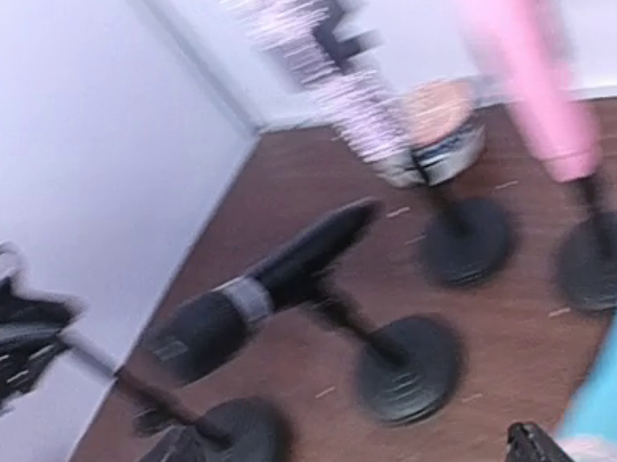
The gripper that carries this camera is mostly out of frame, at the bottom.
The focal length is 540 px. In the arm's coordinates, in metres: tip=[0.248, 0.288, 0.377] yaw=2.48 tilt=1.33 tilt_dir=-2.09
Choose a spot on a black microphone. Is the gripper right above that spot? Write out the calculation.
Black microphone: at (209, 328)
Where the gripper would land: below the image
Offset right in the image ≈ -0.149 m
Offset up in the image ≈ 0.133 m
Image right, in the arm's axes = (cos(yaw), sin(yaw)) = (cos(2.48), sin(2.48)) = (-0.789, 0.614)
Image up, in the arm's axes = (-sin(yaw), cos(yaw)) = (-0.614, -0.789)
Move = offset right * image right + offset up * image up = -0.149 * (-0.789, 0.614) + 0.133 * (-0.614, -0.789) = (0.036, -0.196) m
New position = tip + move = (0.248, 0.288) + (0.036, -0.196) = (0.284, 0.092) m
Distance to move = sqrt(0.036^2 + (-0.196)^2) = 0.199 m
Lined up (within 0.02 m)? 0.199 >= 0.02, so no
